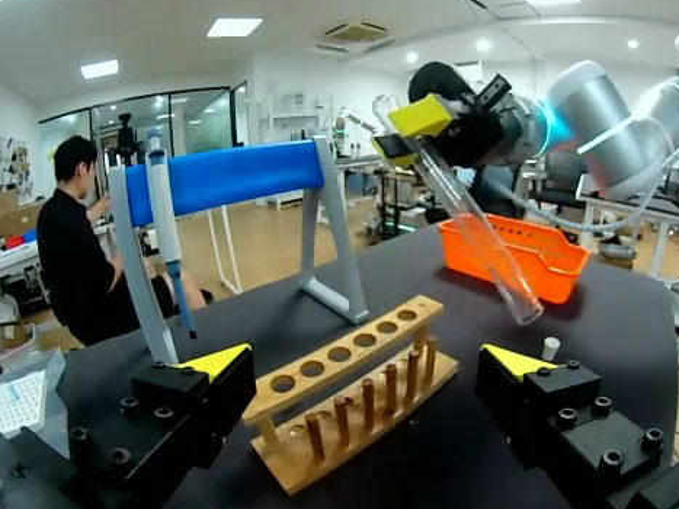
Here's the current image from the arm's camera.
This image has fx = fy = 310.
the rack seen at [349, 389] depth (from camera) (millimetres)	315
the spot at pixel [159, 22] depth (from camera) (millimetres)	2226
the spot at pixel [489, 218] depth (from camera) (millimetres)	624
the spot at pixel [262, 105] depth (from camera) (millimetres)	4354
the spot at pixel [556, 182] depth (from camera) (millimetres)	2575
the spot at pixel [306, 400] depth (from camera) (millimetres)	320
